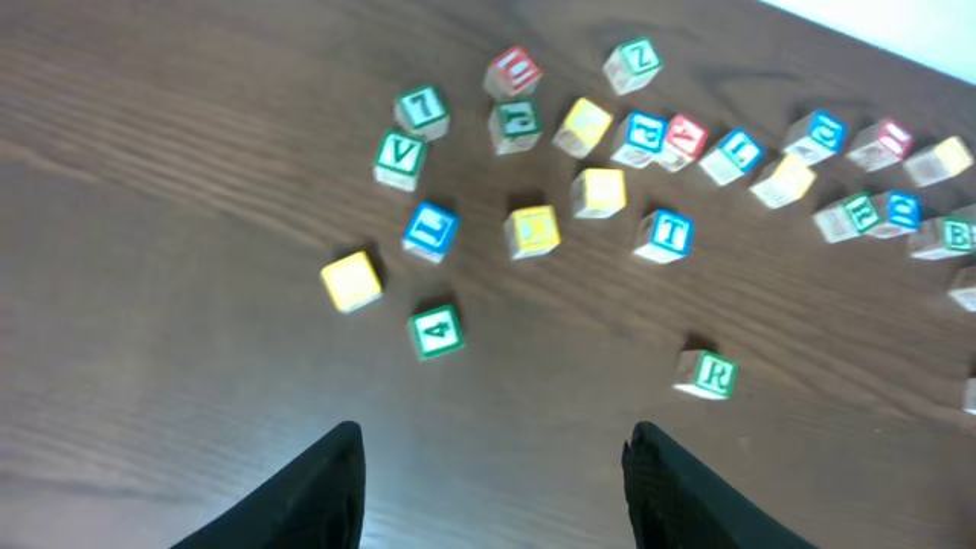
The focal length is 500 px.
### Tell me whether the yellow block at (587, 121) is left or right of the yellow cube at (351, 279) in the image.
Right.

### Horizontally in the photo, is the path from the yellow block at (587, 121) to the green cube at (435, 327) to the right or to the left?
Left.

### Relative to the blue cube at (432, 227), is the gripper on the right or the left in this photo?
Right.

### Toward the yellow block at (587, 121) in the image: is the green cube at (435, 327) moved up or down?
Up.

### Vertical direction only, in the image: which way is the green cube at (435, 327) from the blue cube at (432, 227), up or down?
Down.

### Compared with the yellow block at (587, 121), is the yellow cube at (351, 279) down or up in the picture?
Down.

